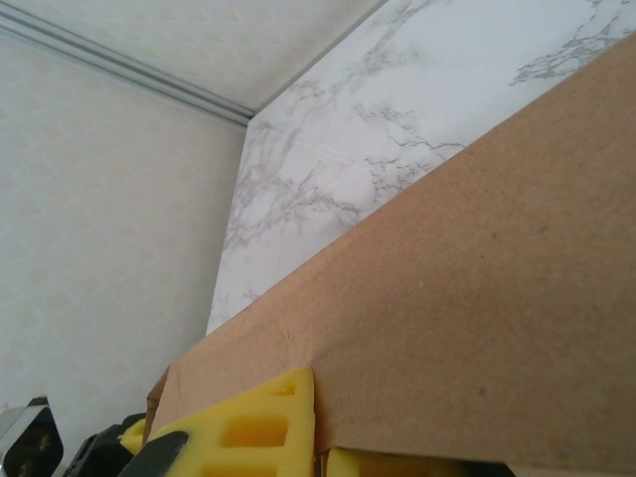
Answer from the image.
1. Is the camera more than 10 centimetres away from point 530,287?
Nope.
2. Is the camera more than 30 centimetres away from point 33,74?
Yep.
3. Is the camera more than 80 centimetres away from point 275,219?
Nope.
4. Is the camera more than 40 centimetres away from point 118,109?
Yep.
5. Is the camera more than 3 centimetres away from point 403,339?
Yep.
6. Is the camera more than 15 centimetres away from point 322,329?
Nope.
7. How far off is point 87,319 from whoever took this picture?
63.2 centimetres.
